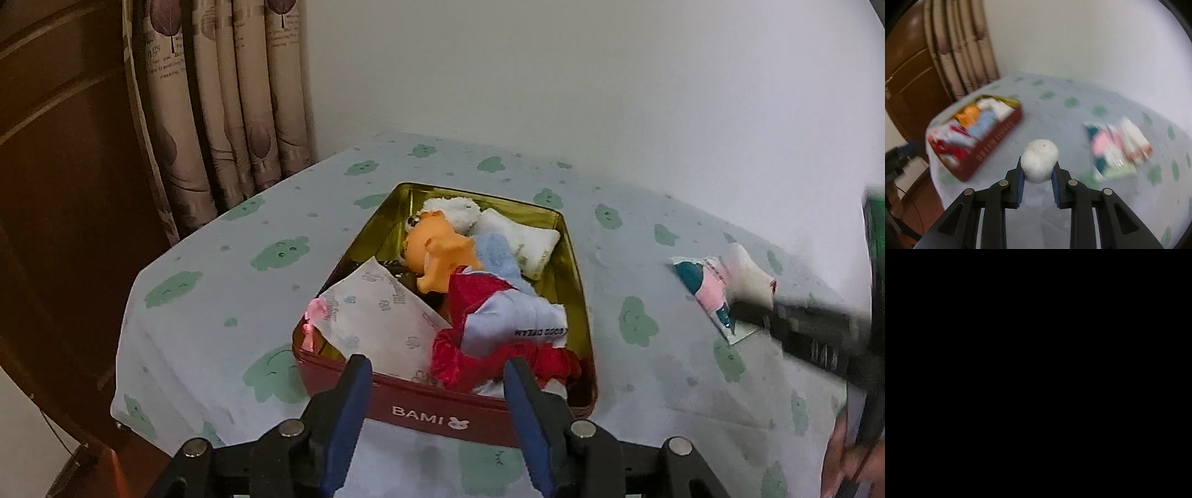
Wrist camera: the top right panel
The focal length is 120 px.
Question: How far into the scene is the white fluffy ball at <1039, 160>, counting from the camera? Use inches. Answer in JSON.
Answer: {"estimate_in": 3.9}

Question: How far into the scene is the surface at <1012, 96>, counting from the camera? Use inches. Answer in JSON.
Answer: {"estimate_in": 16.8}

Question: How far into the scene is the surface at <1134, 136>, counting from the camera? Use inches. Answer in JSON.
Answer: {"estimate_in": 6.5}

